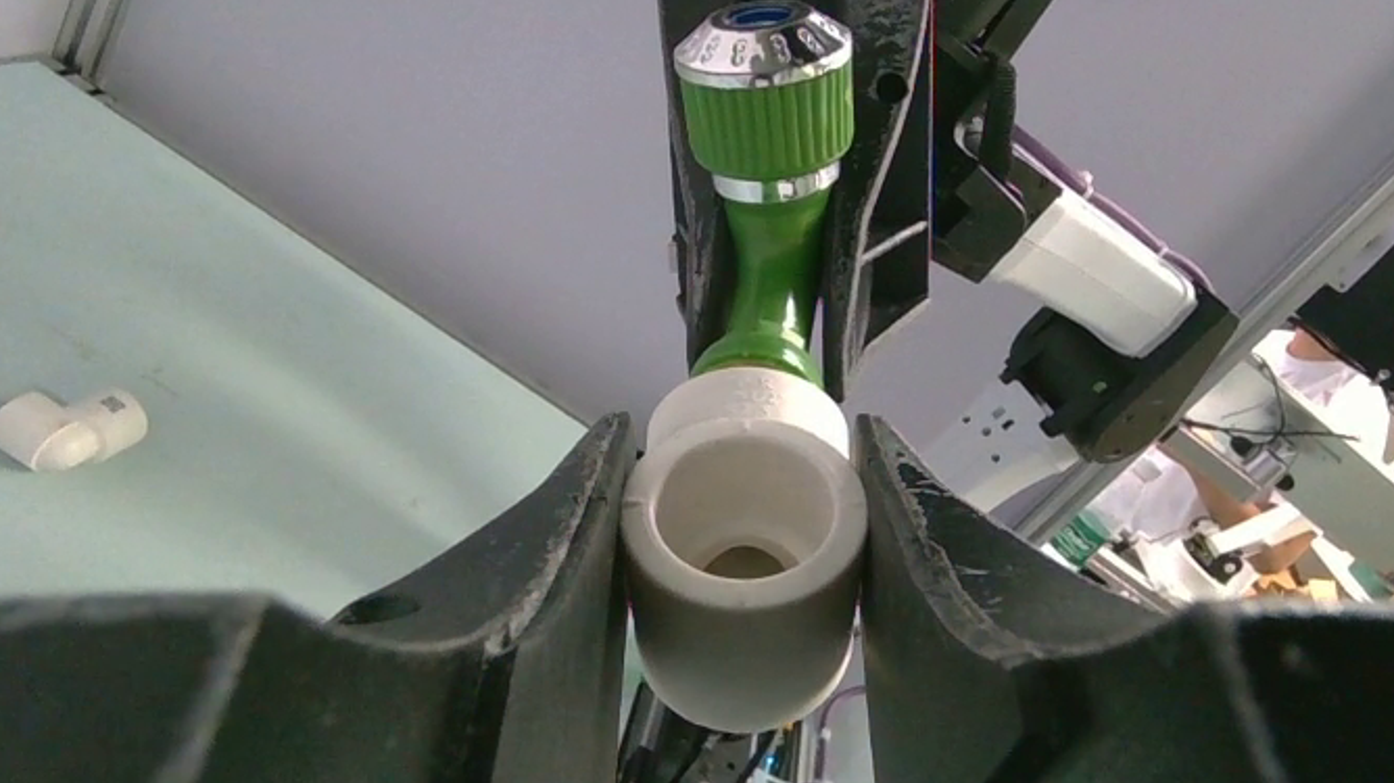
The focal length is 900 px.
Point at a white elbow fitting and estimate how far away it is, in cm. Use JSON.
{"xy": [746, 500], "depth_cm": 12.5}
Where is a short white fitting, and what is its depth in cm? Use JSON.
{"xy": [51, 435], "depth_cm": 49.0}
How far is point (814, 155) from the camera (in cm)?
19.0
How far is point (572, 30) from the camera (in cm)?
81.0
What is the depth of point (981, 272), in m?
0.384
